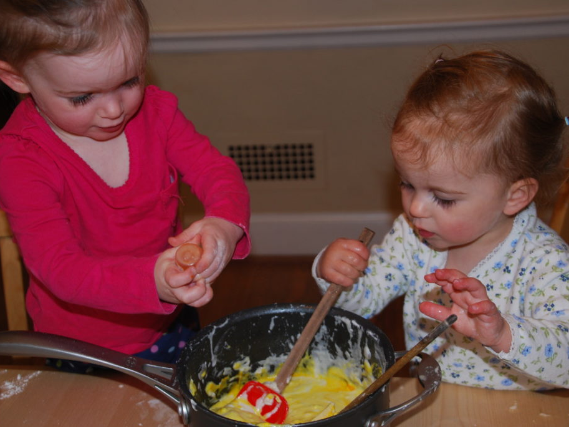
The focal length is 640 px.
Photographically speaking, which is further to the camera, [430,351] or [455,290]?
[430,351]

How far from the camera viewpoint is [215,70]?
2388 mm

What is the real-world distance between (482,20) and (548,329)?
1575mm

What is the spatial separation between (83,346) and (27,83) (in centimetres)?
39

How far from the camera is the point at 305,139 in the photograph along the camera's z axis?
8.11 ft

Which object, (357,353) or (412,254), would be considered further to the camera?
(412,254)

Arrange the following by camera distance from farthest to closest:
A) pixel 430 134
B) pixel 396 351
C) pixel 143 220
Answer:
1. pixel 143 220
2. pixel 430 134
3. pixel 396 351

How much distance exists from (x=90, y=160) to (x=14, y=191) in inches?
5.9

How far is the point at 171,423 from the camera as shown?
0.87 metres

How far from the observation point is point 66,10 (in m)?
0.84

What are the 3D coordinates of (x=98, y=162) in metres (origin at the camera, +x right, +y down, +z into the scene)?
(-0.31, -0.09, 1.07)

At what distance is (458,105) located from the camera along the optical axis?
0.94 m

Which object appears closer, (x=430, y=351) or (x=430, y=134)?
(x=430, y=134)

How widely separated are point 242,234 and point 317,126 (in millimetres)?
1485

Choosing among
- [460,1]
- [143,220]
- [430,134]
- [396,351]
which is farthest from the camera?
[460,1]

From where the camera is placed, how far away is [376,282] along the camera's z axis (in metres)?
1.16

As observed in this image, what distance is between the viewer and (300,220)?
8.64ft

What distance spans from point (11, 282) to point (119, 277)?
371 mm

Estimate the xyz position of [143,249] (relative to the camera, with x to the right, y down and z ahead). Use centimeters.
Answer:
(-25, 6, 113)

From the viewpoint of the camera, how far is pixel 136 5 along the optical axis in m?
0.91

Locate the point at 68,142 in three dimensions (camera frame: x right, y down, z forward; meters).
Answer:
(-0.35, -0.11, 1.04)

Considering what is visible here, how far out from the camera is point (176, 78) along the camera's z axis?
7.95ft

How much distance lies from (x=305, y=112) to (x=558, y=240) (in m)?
1.48
